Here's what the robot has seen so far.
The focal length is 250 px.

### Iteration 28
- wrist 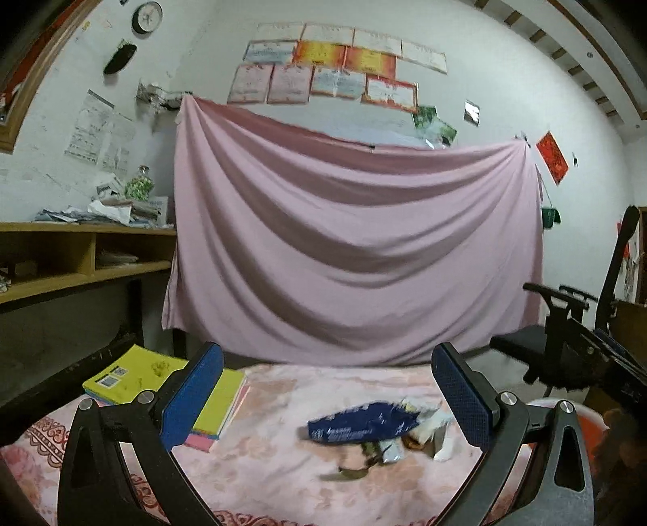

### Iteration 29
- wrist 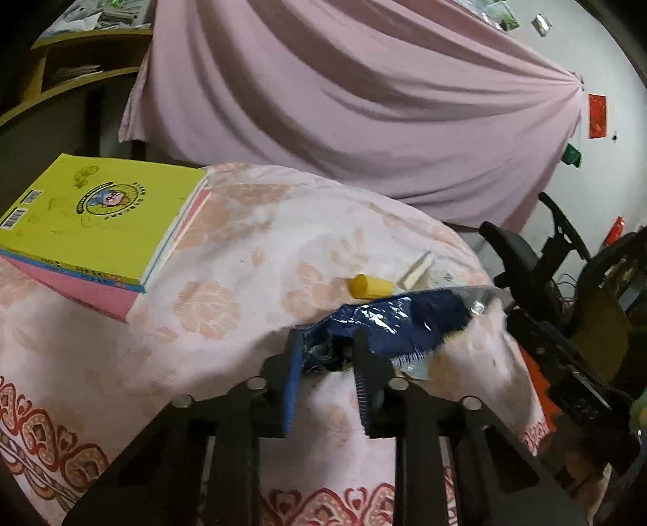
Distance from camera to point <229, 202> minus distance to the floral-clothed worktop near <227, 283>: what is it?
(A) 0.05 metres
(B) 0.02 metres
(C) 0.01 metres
A
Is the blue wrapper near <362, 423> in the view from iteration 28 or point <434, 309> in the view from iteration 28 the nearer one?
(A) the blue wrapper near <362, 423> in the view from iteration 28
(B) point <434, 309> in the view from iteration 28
A
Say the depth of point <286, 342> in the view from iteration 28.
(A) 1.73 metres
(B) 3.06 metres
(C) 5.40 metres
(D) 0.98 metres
D
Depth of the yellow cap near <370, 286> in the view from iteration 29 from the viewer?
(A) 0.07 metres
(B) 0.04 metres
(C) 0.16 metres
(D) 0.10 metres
C
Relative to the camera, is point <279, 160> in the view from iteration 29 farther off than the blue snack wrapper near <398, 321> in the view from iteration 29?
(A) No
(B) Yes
B
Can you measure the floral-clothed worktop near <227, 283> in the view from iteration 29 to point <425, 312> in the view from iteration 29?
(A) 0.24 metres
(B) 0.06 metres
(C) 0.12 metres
C
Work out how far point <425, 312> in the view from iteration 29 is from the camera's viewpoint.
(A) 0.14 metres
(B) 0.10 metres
A
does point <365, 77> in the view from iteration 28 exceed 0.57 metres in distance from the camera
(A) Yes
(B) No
A
